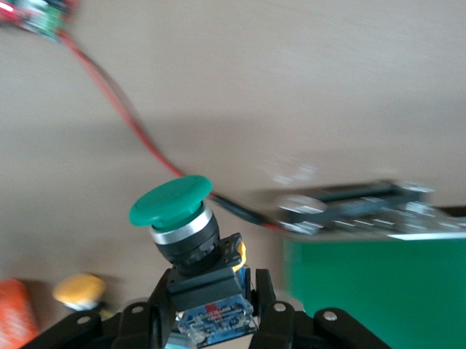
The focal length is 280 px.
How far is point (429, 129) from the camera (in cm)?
24.9
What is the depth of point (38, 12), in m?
0.223
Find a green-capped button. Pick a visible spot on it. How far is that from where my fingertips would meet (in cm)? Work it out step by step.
Where the fingertips would meet: at (217, 284), depth ≈ 16.4 cm
Green-capped button: at (170, 205), depth ≈ 11.7 cm
Ahead = object depth − fingertip depth = 11.7 − 16.4 = -4.7 cm
Right of the fingertips ≈ -1.7 cm
Down from the fingertips ≈ -5.1 cm
Straight-line distance = √(ahead² + right² + down²) = √((-4.7)² + (-1.7)² + (-5.1)²) = 7.1 cm
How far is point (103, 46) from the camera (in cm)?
23.9
